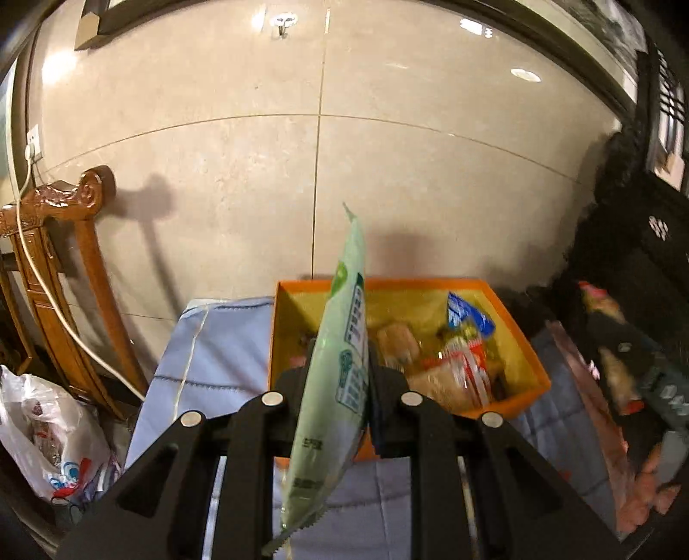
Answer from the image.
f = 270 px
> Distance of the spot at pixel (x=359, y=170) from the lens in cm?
34.8 centimetres
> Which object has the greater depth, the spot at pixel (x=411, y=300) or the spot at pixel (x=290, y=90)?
the spot at pixel (x=411, y=300)
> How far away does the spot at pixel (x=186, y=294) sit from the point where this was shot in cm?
47.6 centimetres
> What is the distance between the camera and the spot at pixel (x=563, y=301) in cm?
40.6 centimetres
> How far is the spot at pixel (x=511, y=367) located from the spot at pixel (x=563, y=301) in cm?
24.0 centimetres
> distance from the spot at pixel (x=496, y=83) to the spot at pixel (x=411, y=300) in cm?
37.3 centimetres
